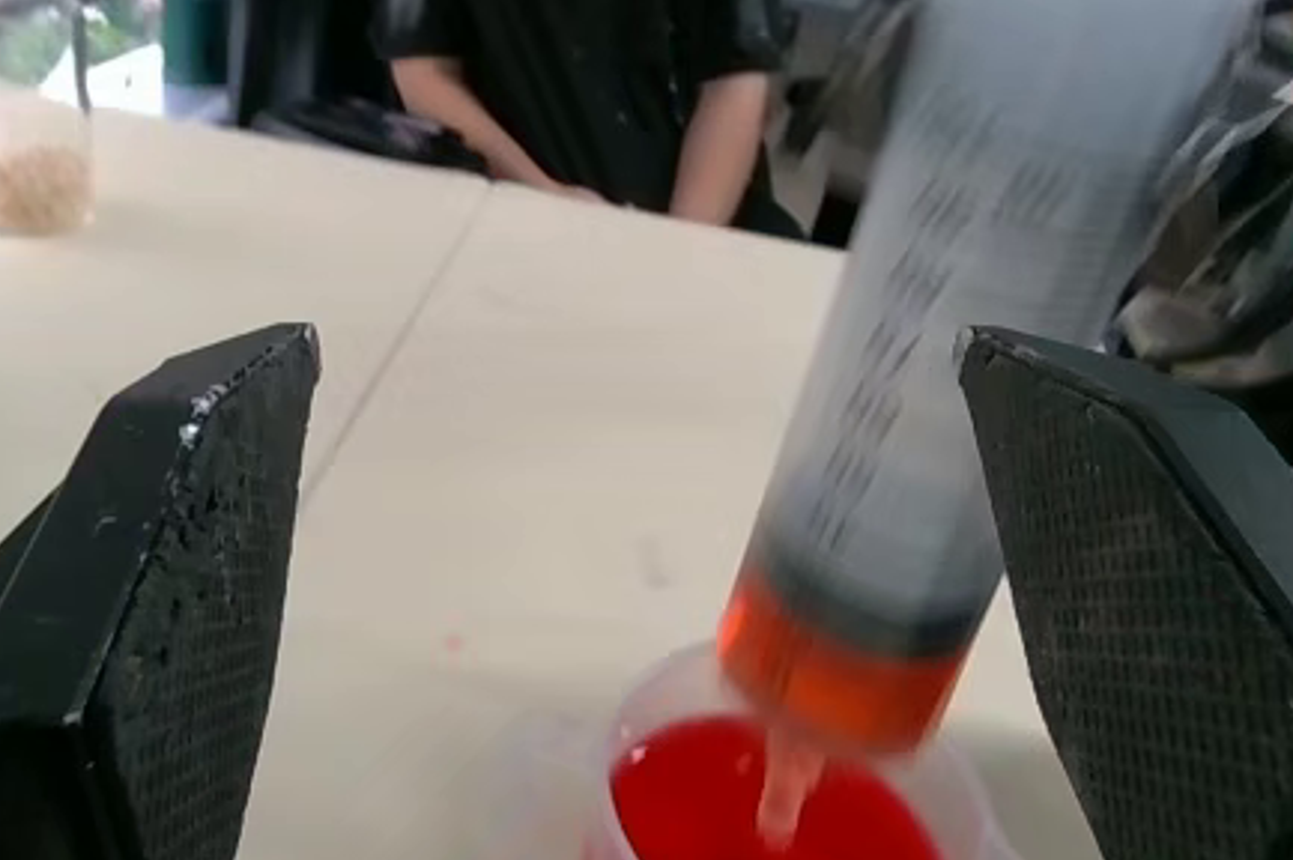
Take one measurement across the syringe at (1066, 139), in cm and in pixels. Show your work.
Physical size ~ 4.2 cm
Endpoints: (902, 75), (1160, 176)
Size in the image = sqrt((1160 - 902)**2 + (176 - 75)**2) = 277 px
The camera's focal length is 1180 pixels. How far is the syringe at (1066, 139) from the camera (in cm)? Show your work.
Depth = focal length * physical size / size in the image = 1180 * 4.2 / 277 = 17.9 cm
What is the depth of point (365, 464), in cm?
50.6
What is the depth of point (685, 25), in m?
1.160
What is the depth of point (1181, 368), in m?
0.304
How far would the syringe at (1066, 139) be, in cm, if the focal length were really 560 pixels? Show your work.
Depth = focal length * physical size / size in the image = 560 * 4.2 / 277 = 8.5 cm
